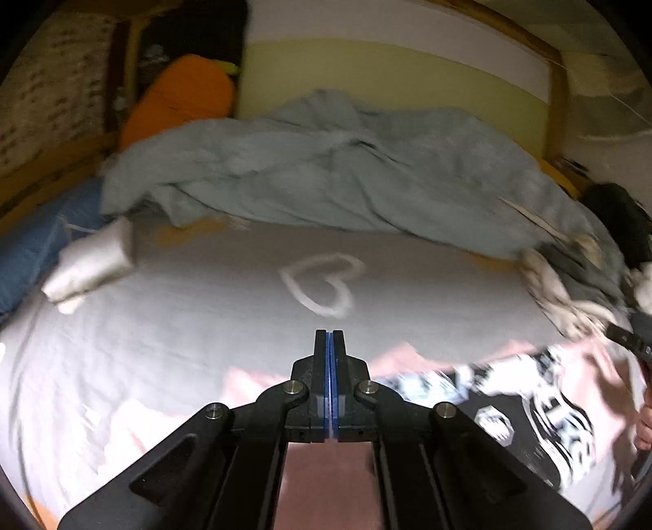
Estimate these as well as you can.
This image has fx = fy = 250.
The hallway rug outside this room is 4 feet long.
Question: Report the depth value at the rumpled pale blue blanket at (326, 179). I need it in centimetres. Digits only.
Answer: 49.1

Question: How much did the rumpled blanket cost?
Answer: Can't tell from the photo

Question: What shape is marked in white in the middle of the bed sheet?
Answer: A heart outline

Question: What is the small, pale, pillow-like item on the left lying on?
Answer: It is lying on the grey sheet on the bed.

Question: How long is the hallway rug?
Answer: 4 feet

